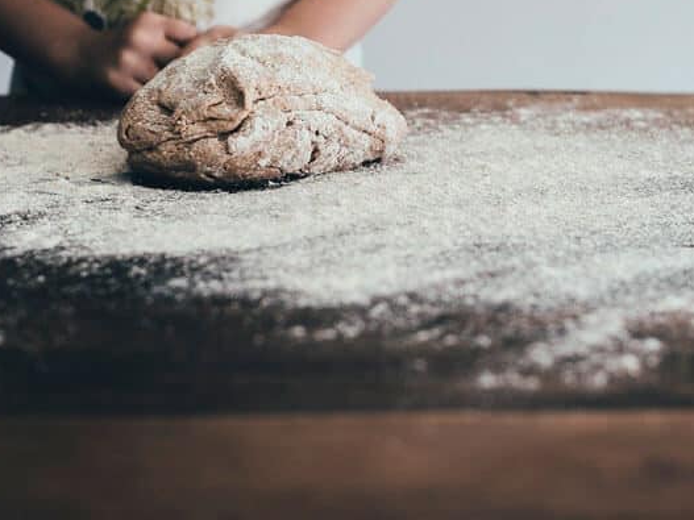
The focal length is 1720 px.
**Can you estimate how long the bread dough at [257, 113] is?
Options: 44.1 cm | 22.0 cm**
22.0 cm

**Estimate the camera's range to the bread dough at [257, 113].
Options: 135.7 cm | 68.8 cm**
135.7 cm

